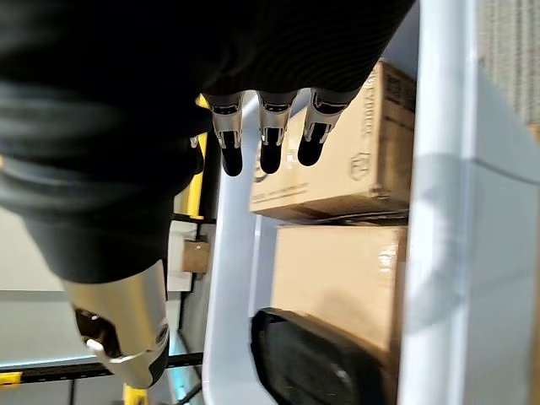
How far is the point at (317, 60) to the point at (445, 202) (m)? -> 0.133 metres.
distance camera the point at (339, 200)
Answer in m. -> 0.290 metres.
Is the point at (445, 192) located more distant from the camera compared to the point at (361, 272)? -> No.
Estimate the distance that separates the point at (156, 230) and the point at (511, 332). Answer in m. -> 0.398 metres.
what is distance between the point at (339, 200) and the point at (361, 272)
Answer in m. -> 0.082 metres.
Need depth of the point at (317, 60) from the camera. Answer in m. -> 0.073 metres.
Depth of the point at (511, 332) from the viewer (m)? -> 0.289 metres.
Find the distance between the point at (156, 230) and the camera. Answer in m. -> 0.065 metres.
